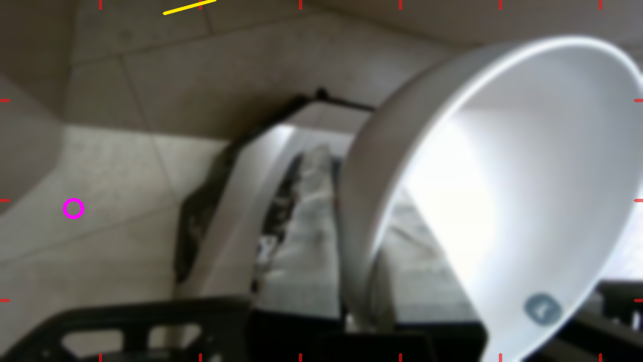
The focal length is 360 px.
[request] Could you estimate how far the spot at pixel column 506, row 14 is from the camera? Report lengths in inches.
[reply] 22.4 in
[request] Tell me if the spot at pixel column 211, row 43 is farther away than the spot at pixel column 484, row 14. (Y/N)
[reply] Y
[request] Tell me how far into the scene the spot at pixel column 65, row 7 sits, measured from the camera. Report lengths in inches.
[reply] 21.4 in
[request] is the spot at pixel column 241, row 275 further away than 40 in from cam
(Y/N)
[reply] N
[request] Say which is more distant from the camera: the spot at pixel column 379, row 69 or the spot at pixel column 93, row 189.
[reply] The spot at pixel column 379, row 69
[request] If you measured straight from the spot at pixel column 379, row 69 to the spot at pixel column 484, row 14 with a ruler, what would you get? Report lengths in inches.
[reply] 12.2 in
